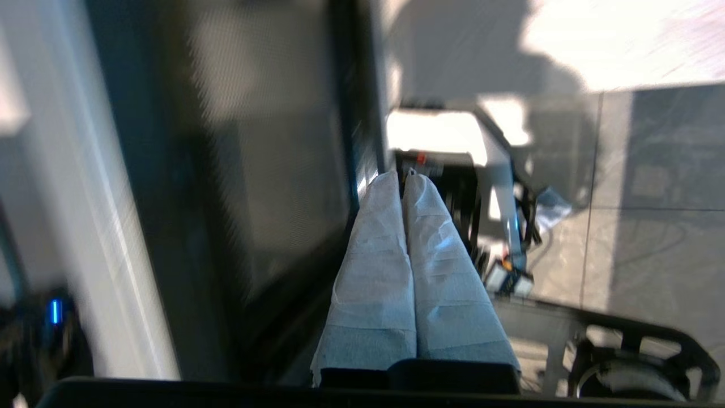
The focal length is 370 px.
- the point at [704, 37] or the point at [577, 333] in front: the point at [704, 37]
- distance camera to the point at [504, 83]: 31 cm
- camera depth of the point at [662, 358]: 36 cm
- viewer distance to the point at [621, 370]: 36 cm
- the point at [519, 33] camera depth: 29 cm
